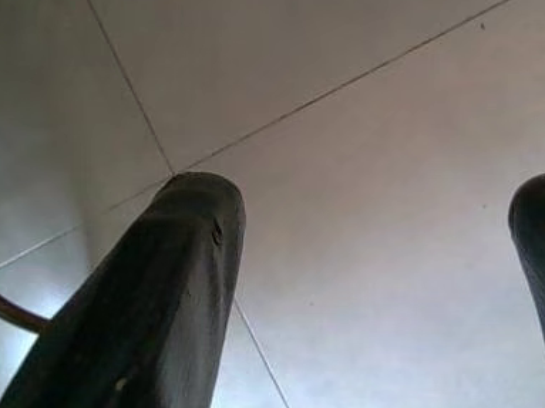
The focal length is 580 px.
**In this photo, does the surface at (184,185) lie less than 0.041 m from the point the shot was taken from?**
No

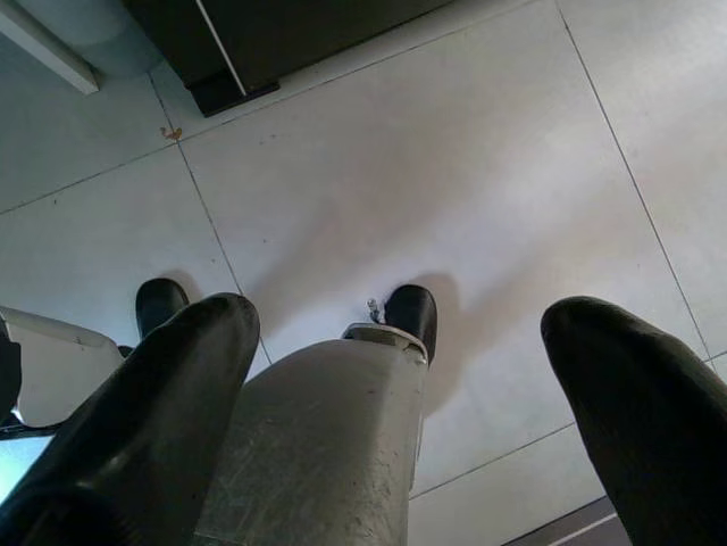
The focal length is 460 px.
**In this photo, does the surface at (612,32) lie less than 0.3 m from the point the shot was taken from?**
No

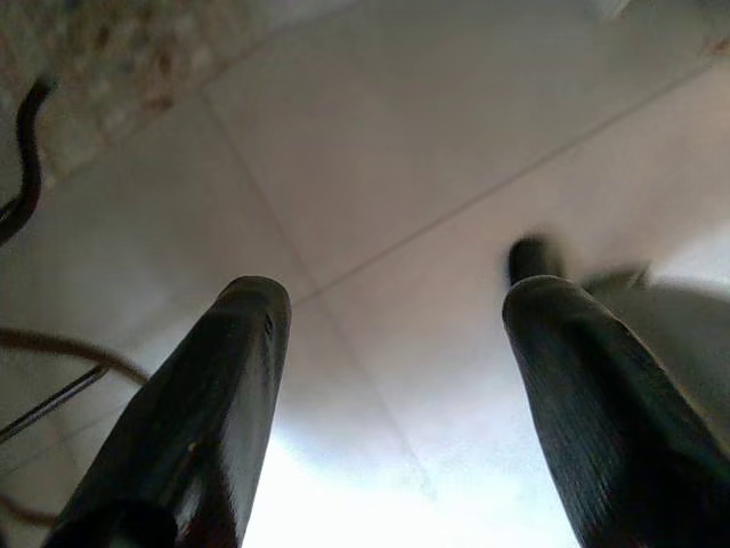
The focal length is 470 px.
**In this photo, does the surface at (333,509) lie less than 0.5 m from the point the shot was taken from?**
No

